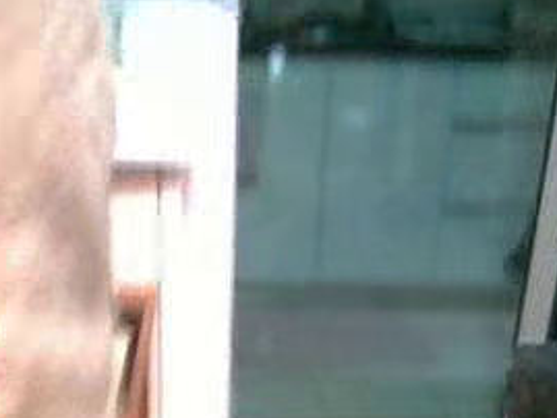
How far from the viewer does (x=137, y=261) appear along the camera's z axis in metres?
0.819

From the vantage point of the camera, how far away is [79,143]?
0.315 metres

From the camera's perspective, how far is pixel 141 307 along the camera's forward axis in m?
0.781

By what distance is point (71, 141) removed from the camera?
0.309m

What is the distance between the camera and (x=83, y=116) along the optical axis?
0.321m

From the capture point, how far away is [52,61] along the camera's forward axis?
0.947 ft

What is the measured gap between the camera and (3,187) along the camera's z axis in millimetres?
266

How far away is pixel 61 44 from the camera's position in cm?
29.7
